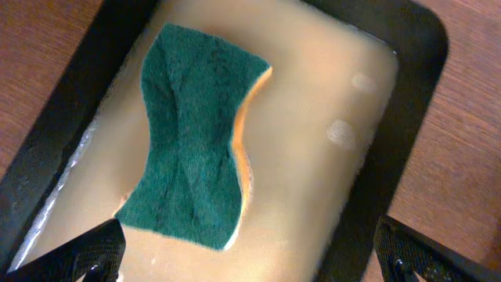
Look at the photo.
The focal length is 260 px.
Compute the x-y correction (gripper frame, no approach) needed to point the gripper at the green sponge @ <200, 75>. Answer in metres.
To center the green sponge @ <200, 75> on the tool axis, the gripper moves 0.027 m to the left and 0.043 m up.
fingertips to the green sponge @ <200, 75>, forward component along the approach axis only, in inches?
The green sponge @ <200, 75> is 2.9 in ahead.
